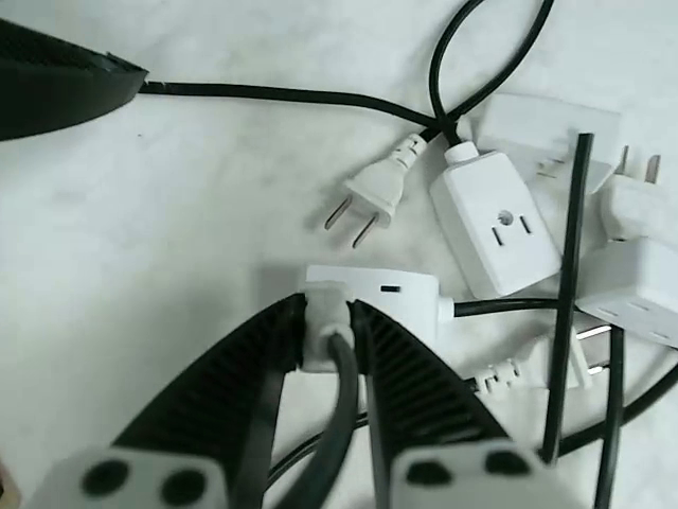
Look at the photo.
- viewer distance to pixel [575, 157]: 0.166 metres
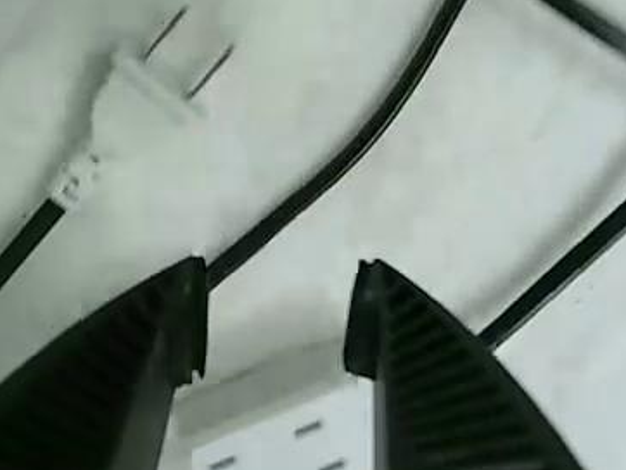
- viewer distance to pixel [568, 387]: 0.203 metres
